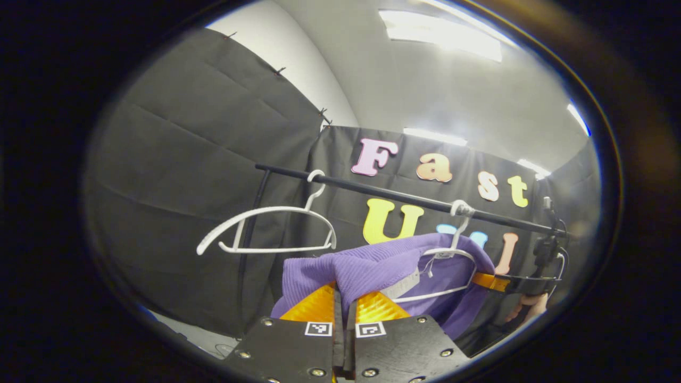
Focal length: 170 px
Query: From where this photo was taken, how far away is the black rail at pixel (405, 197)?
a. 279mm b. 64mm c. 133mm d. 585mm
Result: a.
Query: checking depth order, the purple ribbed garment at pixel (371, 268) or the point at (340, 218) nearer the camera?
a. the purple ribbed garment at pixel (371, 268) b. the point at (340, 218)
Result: a.
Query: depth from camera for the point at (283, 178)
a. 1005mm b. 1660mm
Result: a.
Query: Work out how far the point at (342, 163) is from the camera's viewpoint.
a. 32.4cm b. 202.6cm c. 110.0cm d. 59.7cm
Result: c.
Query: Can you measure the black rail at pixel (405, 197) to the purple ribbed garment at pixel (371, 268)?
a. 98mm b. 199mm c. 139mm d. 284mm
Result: b.
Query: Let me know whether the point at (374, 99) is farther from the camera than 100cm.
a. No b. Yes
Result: b.
